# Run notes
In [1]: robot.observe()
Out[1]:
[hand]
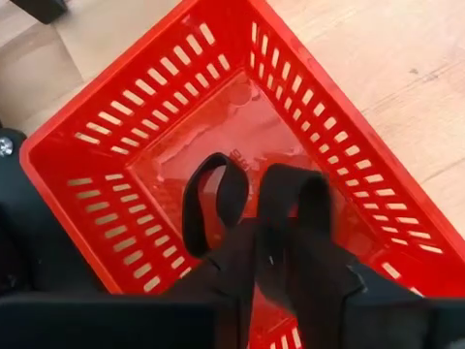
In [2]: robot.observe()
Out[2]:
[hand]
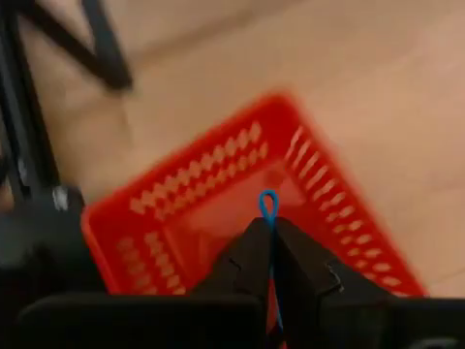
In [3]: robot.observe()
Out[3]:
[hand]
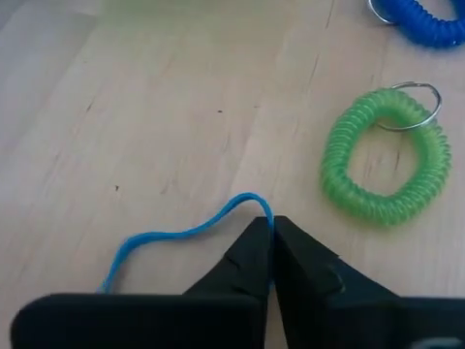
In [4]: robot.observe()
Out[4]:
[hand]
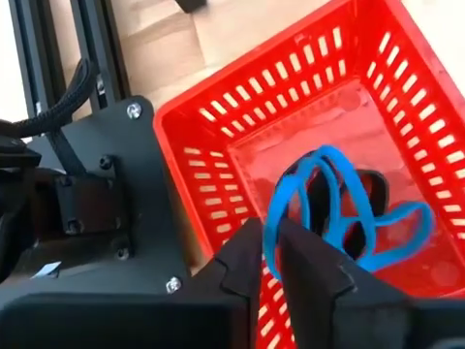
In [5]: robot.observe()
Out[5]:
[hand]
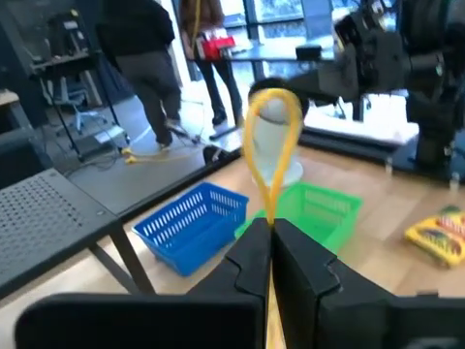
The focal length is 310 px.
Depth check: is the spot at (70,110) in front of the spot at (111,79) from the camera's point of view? Yes.
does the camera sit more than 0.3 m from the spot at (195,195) Yes.
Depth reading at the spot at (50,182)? Estimated at 0.424 m.
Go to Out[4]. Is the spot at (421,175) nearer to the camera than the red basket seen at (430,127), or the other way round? It's the red basket seen at (430,127).
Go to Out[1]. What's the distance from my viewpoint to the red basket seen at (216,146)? The camera is 0.172 m from the red basket seen at (216,146).
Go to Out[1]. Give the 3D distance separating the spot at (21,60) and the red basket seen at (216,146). ~0.132 m
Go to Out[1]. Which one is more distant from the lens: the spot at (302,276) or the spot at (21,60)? The spot at (21,60) is the more distant one.
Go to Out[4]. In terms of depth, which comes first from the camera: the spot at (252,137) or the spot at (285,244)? That's the spot at (285,244).
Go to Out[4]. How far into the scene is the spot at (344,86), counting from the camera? About 0.175 m.
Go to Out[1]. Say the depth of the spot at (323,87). Close to 0.110 m.
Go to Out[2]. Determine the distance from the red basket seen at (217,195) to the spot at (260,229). The distance is about 0.101 m.
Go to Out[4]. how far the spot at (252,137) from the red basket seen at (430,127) Estimated: 0.094 m.
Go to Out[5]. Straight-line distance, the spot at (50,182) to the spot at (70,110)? ~3.412 m
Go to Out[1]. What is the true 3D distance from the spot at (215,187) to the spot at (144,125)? Looks like 0.049 m.
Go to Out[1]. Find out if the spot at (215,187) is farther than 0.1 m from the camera Yes.
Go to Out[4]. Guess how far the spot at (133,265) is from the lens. Depth: 0.185 m.
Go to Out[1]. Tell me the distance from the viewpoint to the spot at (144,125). It's about 0.162 m away.
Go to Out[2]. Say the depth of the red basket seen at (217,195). Roughly 0.194 m.
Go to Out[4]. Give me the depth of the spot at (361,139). The spot at (361,139) sits about 0.170 m away.
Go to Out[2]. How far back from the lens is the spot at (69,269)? I'd estimate 0.181 m.
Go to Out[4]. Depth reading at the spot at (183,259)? It's about 0.179 m away.
